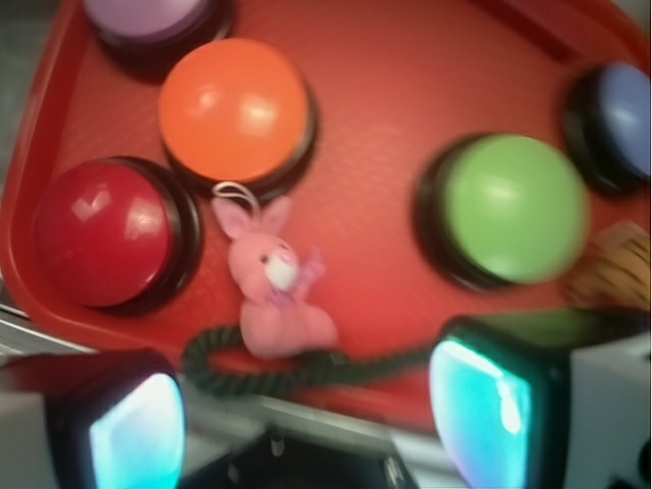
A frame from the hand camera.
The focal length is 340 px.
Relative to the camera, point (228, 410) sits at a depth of 0.18 metres.
